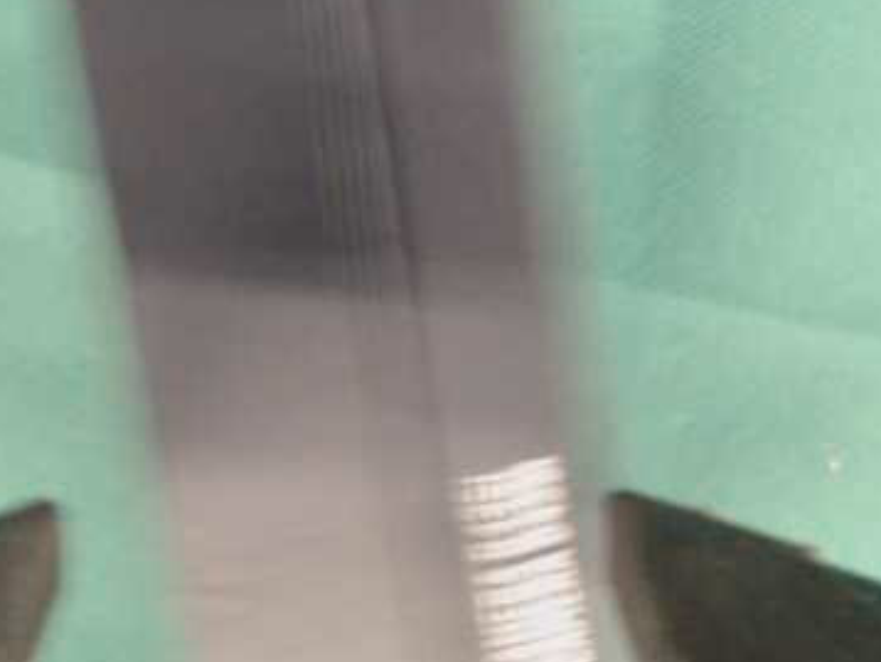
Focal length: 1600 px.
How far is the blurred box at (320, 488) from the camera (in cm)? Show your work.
Physical size: about 4.6 cm
Edge pixels: (165, 513), (563, 451)
Size in pixels = sqrt((563 - 165)^2 + (513 - 451)^2) = 403 px
Distance = focal length * physical size / size in pixels = 1600 * 4.6 / 403 = 18.3 cm
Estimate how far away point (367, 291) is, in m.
0.175
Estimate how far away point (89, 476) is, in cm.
27.7
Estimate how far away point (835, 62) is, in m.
0.249
